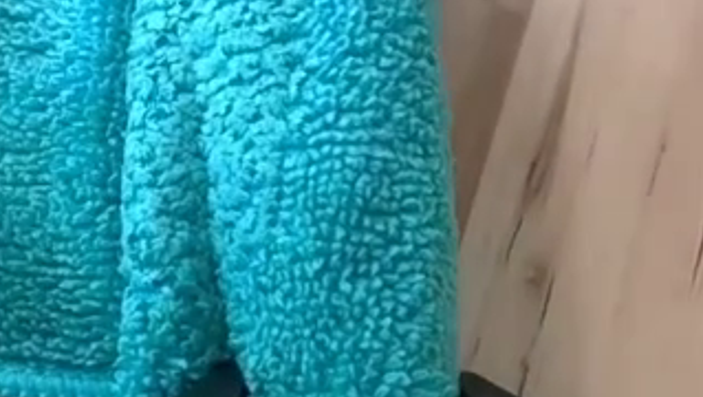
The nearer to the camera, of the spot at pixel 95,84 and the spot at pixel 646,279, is the spot at pixel 95,84.
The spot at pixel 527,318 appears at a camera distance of 13 centimeters.
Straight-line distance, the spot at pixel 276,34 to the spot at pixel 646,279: 9 centimeters.
